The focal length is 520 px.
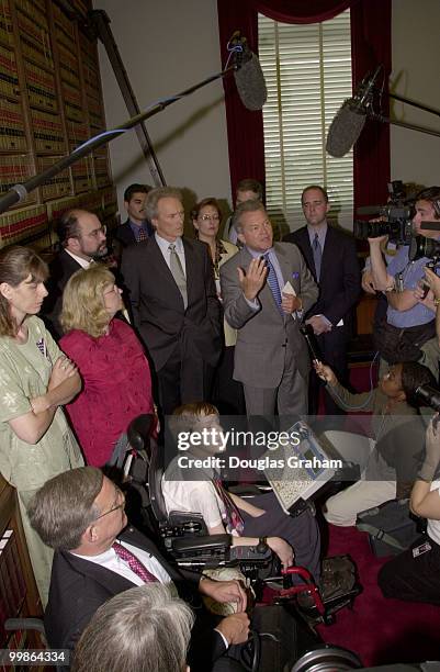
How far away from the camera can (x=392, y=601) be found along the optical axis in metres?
2.23

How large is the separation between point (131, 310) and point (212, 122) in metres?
3.39

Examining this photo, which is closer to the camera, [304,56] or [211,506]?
[211,506]

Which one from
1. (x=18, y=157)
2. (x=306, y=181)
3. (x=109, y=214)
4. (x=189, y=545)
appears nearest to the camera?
(x=189, y=545)

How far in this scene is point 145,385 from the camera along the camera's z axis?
2312 millimetres

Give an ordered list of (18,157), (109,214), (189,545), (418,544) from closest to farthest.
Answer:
(189,545) < (418,544) < (18,157) < (109,214)

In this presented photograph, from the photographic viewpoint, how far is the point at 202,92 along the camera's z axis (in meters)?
5.42

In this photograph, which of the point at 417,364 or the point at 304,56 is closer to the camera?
the point at 417,364

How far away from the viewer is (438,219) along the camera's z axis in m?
2.59

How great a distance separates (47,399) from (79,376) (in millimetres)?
198

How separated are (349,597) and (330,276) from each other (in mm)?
1894

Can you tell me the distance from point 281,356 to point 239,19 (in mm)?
3980

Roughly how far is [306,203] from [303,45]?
3.02m

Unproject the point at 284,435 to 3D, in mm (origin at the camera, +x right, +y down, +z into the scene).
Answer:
(301, 462, 2438)

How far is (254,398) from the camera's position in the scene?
9.55 feet

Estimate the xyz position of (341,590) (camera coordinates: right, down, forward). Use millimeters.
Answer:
(495, 1032, 2127)

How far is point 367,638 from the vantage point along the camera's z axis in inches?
80.7

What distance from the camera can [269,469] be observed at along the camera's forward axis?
2303 millimetres

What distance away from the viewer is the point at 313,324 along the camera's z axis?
3.30 meters

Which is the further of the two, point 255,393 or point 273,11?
point 273,11

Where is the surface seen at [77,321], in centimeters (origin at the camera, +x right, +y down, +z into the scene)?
(-58, -6, 213)

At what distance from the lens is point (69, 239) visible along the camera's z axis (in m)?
2.66

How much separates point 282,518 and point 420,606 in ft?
2.28
